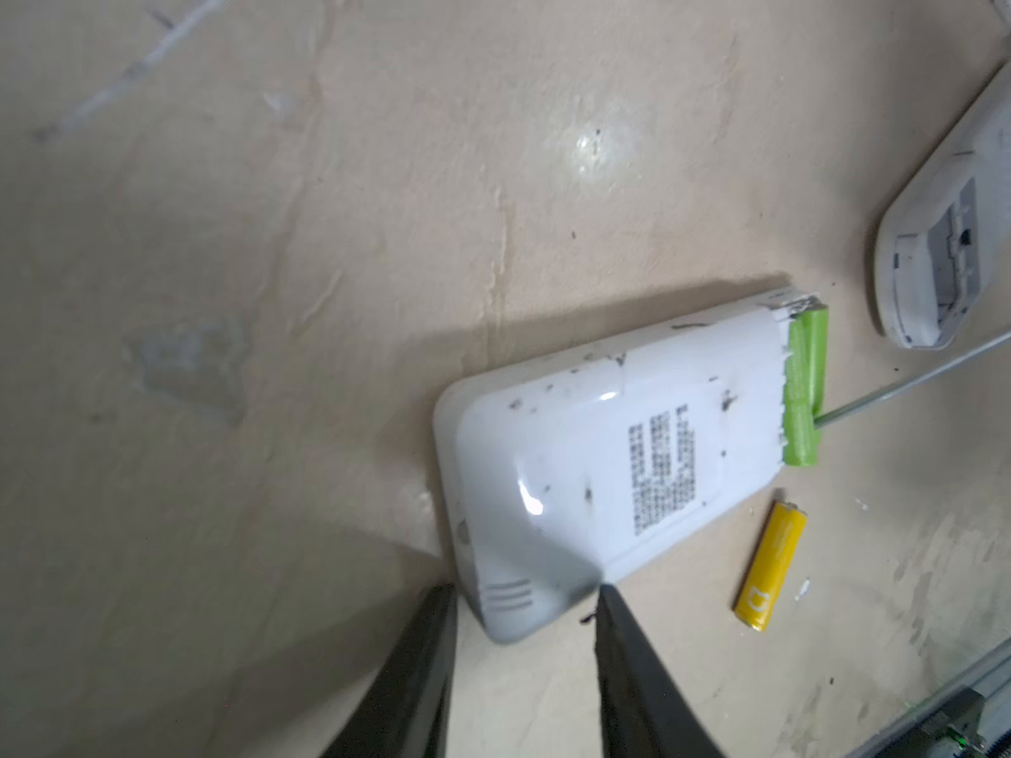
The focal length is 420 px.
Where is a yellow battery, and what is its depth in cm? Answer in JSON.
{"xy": [771, 561], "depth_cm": 15.2}
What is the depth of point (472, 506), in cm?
8.3
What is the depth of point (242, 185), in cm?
6.8
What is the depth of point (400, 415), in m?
0.09
